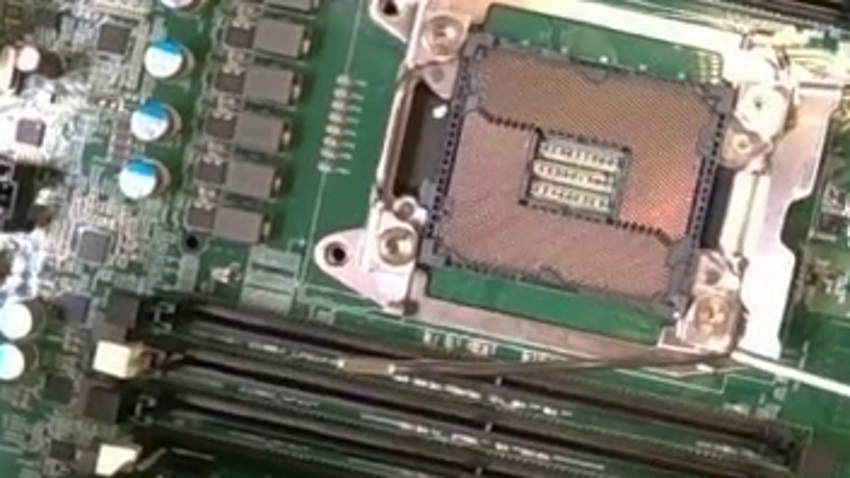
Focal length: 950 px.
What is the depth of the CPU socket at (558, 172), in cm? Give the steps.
Actual span ≈ 8.6 cm
Opposite edges: (386, 134), (782, 222)
Span in pixels = sqrt((782 - 386)^2 + (222 - 134)^2) = 406 px
Distance from the camera = focal length * actual span / span in pixels = 950 * 8.6 / 406 = 20.1 cm
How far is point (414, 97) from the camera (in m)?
0.209
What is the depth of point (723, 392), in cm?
21.0
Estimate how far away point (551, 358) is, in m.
0.211
